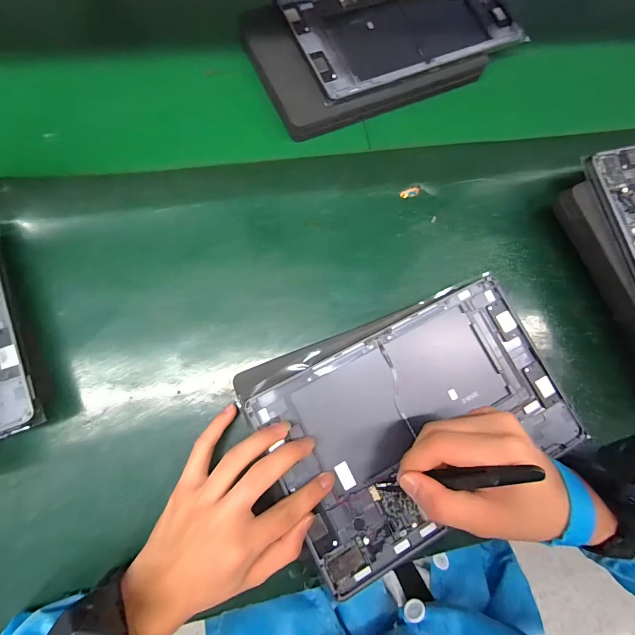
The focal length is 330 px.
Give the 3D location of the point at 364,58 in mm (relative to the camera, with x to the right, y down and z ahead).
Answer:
(51, -280, 357)

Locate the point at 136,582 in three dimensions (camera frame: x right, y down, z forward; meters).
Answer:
(-0.124, 0.182, 0.226)

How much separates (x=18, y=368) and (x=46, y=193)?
16.6 centimetres

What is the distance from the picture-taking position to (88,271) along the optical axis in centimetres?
30.1

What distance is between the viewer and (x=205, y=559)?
0.711 feet

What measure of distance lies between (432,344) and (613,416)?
226 millimetres

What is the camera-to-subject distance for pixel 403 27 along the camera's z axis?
372 millimetres

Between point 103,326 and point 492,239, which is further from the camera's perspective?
point 492,239

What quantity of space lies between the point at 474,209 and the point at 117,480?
430 mm

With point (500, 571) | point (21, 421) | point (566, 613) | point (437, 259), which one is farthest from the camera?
point (566, 613)

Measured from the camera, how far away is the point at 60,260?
0.30 m

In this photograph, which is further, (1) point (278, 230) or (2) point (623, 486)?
(1) point (278, 230)

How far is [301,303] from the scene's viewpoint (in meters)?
0.32

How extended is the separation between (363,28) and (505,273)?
31.1cm

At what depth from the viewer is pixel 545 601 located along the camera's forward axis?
100.7cm

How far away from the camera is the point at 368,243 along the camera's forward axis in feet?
1.09

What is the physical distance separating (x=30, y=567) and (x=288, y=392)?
0.842 ft

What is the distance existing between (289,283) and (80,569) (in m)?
0.30

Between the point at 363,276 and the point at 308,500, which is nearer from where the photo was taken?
the point at 308,500

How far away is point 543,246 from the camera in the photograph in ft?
1.16

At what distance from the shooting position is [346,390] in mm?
284

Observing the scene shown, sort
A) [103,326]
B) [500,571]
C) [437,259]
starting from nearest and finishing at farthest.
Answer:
[103,326], [437,259], [500,571]

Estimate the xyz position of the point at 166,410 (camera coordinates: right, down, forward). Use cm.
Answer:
(-13.1, 8.1, 28.6)
